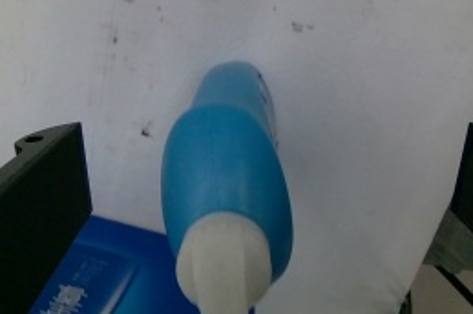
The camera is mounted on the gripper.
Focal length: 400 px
1. To pick up the white cap, how wide is it across, in centimeters? Answer in JSON.
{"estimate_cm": 3}
2. Estimate depth: the white cap. [centimeters] Answer in JSON.
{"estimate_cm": 13}
